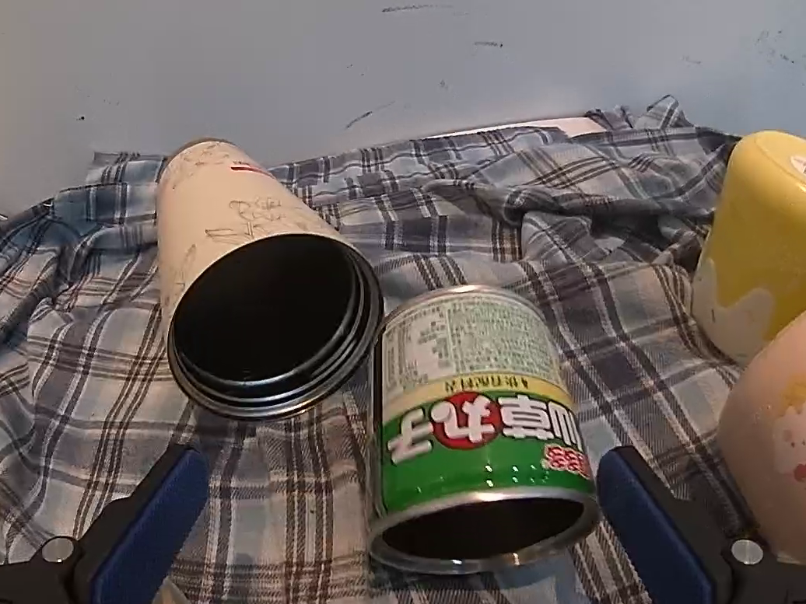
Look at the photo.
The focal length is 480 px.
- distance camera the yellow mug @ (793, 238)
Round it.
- Approximately 0.14 m.
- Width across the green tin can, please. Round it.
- About 0.05 m across.
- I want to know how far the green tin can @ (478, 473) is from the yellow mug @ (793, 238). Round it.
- Looks like 0.15 m.
